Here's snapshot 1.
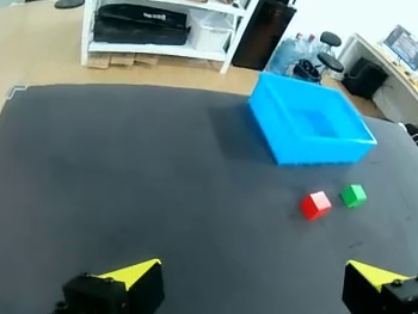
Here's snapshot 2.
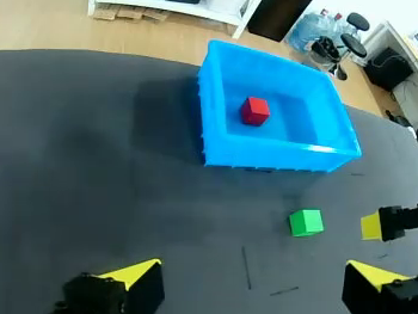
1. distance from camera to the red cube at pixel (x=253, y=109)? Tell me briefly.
About 0.34 m.
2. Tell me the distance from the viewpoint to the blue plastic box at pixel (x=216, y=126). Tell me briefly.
Approximately 0.26 m.
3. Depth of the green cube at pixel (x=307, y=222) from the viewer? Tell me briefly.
Close to 0.28 m.
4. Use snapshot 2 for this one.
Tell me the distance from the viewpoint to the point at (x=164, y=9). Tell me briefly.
Maybe 1.57 m.
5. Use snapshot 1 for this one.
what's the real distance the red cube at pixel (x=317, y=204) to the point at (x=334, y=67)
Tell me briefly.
Roughly 2.20 m.
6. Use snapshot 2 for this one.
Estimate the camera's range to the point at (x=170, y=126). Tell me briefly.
0.32 m.
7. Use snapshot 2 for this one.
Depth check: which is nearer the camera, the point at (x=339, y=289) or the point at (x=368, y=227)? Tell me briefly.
The point at (x=368, y=227), I think.
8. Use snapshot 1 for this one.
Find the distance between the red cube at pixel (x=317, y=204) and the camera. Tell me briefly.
Roughly 0.33 m from the viewpoint.
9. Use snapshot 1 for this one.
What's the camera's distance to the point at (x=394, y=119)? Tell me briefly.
Maybe 2.41 m.
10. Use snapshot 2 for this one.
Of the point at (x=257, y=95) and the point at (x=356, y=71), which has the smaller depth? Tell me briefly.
The point at (x=257, y=95), by the look of it.
